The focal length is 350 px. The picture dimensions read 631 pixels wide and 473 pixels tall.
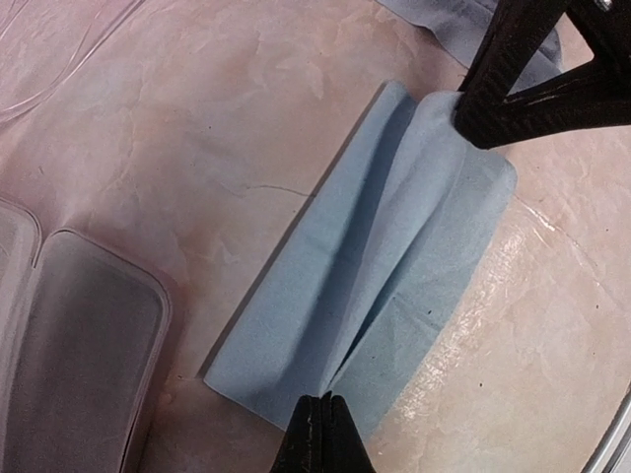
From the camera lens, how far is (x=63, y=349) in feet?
0.382

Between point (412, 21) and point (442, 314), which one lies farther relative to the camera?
point (412, 21)

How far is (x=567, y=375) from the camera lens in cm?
11.3

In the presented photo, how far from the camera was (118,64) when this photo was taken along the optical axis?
14.4 cm

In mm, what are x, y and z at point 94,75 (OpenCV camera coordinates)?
(-117, -85, 144)

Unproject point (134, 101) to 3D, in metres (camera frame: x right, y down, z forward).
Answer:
(-0.085, -0.064, 0.139)

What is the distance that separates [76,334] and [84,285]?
0.070ft

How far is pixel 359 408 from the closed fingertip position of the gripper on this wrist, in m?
0.027

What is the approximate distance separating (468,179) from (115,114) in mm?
159

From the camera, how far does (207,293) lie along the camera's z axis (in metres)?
0.123

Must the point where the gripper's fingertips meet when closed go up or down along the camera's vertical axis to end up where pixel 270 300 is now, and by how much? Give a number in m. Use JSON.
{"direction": "up", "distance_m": 0.028}

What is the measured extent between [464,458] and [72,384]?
16.4 cm

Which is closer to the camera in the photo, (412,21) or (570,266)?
(570,266)

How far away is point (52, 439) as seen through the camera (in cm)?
10.8

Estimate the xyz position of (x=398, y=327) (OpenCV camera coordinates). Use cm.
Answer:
(2.9, 3.2, 11.9)

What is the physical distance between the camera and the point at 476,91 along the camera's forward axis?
0.092 m

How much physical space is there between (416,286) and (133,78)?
15.9cm

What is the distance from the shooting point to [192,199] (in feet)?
0.425

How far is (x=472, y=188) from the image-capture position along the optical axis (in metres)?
0.128

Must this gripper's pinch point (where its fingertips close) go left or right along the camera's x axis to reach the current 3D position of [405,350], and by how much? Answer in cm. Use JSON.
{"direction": "right", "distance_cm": 3.1}

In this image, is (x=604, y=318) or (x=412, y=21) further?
(x=412, y=21)

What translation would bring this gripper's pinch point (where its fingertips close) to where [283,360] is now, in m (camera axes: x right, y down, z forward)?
(-0.013, -0.007, 0.023)

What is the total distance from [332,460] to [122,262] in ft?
0.315

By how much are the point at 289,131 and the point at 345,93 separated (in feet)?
0.097

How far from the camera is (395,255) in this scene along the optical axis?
11.8cm
